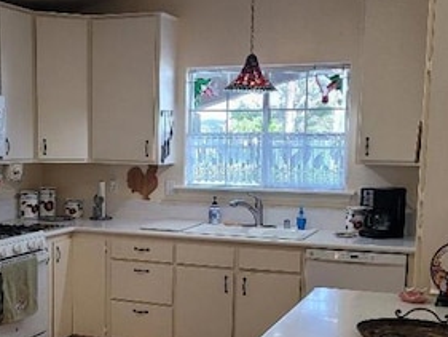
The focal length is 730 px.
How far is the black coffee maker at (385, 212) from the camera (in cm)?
442.6
